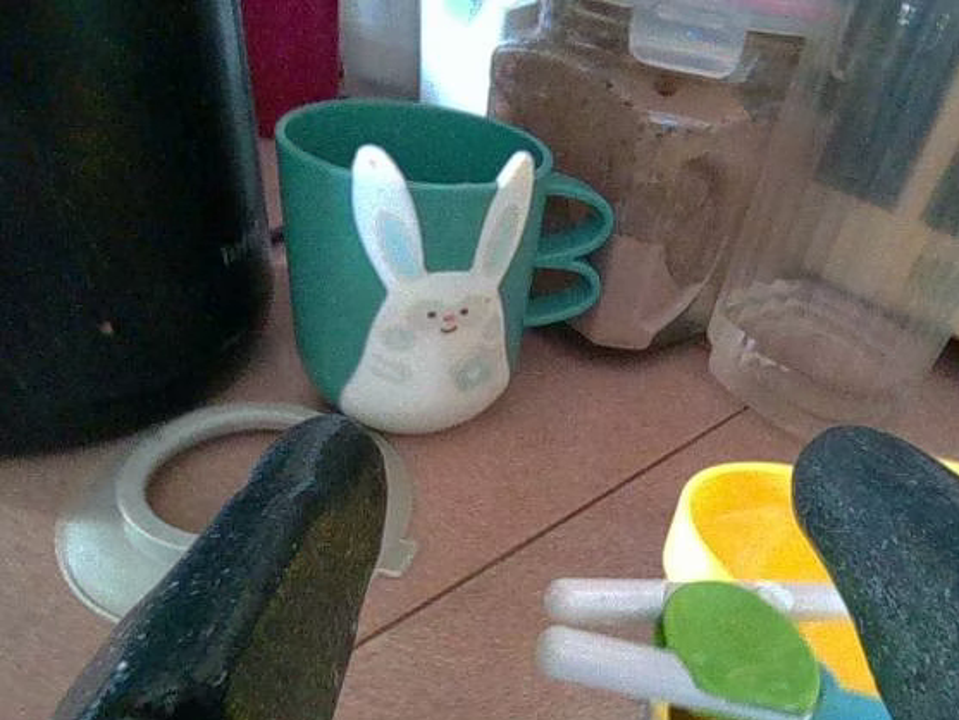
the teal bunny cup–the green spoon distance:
5.1 inches
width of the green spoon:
1.0 inches
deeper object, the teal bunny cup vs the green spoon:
the teal bunny cup
